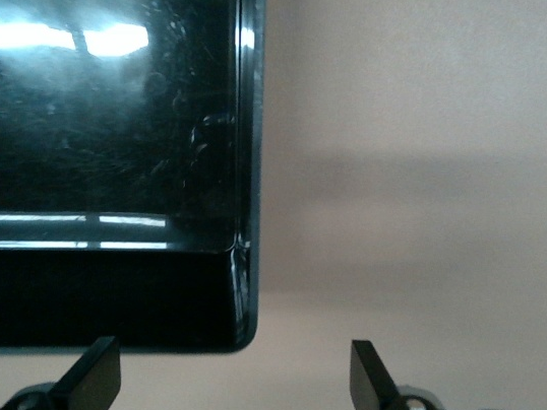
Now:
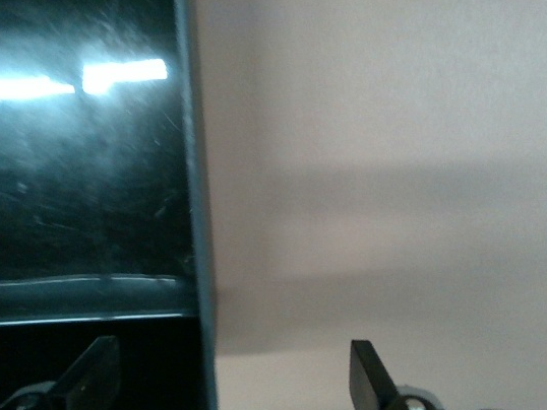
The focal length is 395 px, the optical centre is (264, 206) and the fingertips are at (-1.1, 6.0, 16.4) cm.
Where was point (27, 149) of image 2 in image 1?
[59, 69]
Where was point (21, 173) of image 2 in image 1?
[51, 93]
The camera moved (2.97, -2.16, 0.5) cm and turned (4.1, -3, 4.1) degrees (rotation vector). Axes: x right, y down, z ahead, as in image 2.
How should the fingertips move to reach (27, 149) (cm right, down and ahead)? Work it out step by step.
Match in image 1: (59, 69)
Lens distortion: small
With the camera's turn undone = (59, 69) rotated by (-4.1, 3, -4.1) degrees = (81, 116)
Shift in x = 81 - 27 = 54 px
Pixels from centre = 81 - 264 = -183 px
Depth = (focal length * move right - pixels from centre * move ahead) / shift = (395 * 2.97 - (-183) * 0.5) / 54 = (1173.15 - (-91.5)) / 54 = 1264.65 / 54 = 23.4 cm
Right of the camera = (x - centre x) * depth / focal length = (27 - 264) * 23.4 / 395 = -14.0 cm
Down from the camera = (y - centre y) * depth / focal length = (149 - 206) * 23.4 / 395 = -3.4 cm
Offset = (right, down, depth) - fingertips = (-14.0, -3.4, 23.4) - (-1.1, 6.0, 16.4) = (-12.9, -9.4, 7.0) cm
Between the fingers? no
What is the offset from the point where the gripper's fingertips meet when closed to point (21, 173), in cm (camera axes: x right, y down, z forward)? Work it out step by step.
Match in image 1: (51, 93)
Lens distortion: small
With the camera's turn undone = (51, 93) rotated by (-4.1, 3, -4.1) degrees = (74, 140)
Shift in x = 74 - 21 = 53 px
Pixels from centre = 74 - 264 = -190 px
Depth = (focal length * move right - pixels from centre * move ahead) / shift = (395 * 2.97 - (-190) * 0.5) / 53 = (1173.15 - (-95)) / 53 = 1268.15 / 53 = 23.9 cm
Right of the camera ≈ -14.9 cm
Down from the camera ≈ -2.1 cm
Offset = (right, down, depth) - fingertips = (-14.9, -2.1, 23.9) - (-1.1, 6.0, 16.4) = (-13.8, -8.1, 7.5) cm
Between the fingers? no
